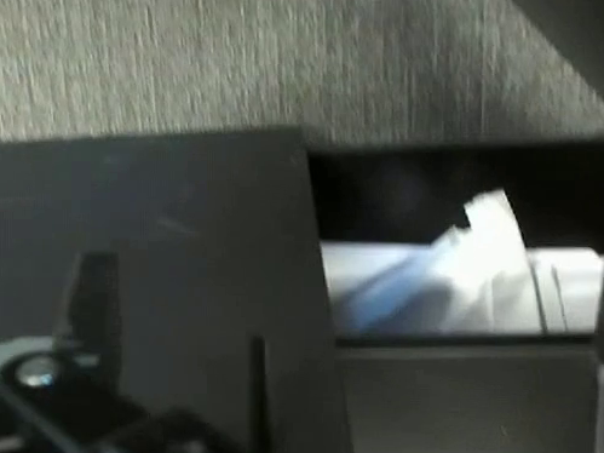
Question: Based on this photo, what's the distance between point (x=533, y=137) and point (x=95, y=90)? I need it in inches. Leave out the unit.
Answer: 19

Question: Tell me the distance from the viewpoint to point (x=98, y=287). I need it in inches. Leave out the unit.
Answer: 6

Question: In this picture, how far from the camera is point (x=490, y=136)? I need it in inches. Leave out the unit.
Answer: 38

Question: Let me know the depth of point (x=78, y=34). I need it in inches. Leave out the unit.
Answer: 36

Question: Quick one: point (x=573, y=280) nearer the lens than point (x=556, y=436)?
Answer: no

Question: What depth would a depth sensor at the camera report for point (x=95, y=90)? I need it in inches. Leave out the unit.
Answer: 37

